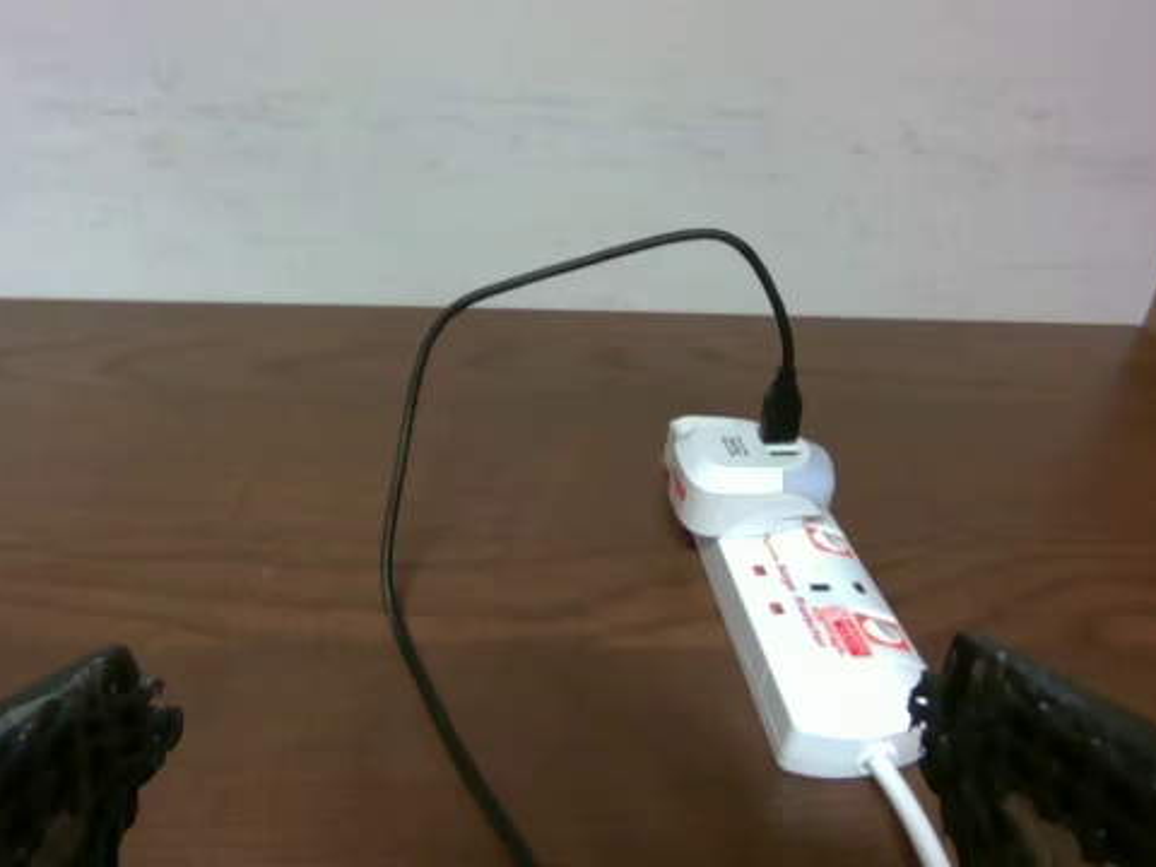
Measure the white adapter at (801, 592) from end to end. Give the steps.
True size ≈ 15.0 cm
Edges: (732, 421), (868, 758)
Size in pixels = sqrt((868 - 732)^2 + (758 - 421)^2) = 363 px
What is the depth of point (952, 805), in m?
0.089
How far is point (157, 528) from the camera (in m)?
0.373
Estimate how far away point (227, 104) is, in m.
0.531
